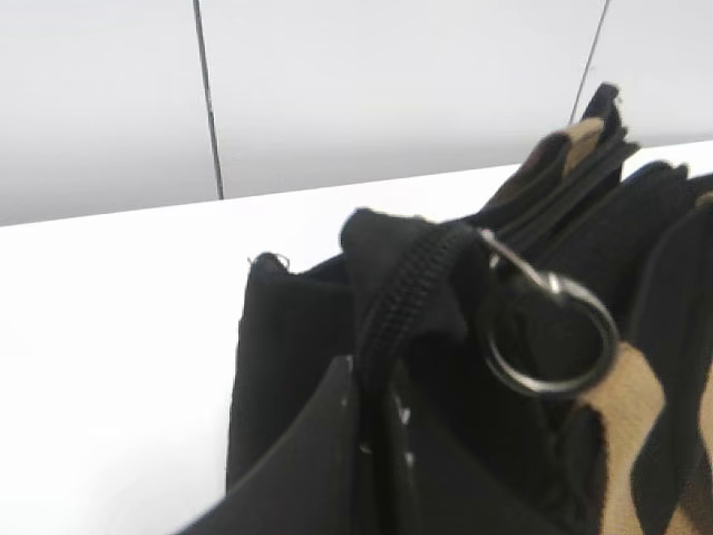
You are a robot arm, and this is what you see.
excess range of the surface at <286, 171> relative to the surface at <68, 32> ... 14.0 cm
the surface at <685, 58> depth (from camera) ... 64.4 cm
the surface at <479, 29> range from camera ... 54.8 cm
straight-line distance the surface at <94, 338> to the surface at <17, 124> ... 23.8 cm
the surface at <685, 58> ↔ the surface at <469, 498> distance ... 72.9 cm
